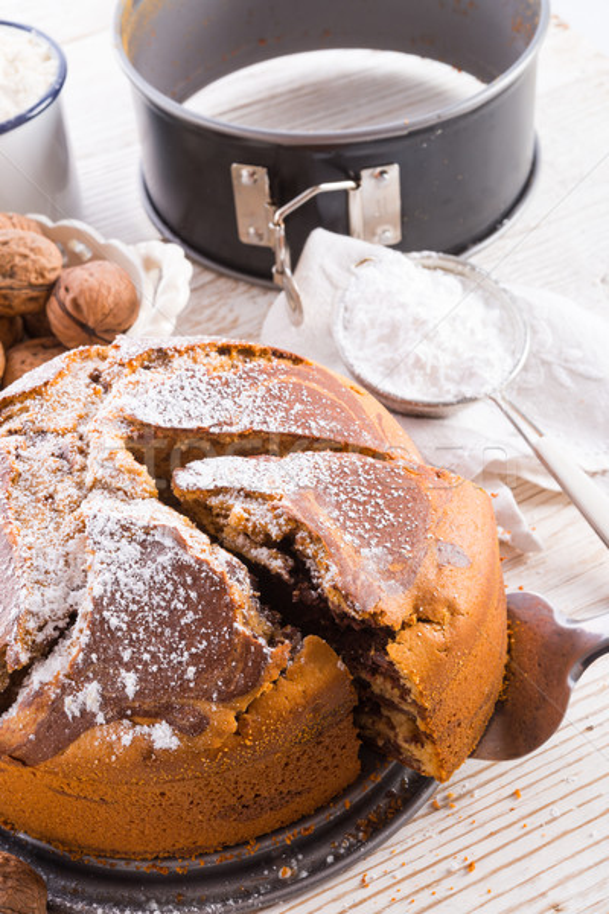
open gripper how much for the metal clasp on pan in m?
0.069
For a two-finger grasp, how wide is the walnut at pixel (92, 303) in m?
0.036
Is the cake slice at pixel (375, 582) small enough across to fit a 0.2 meters opening? Write 1 for yes and 0 for no.
1
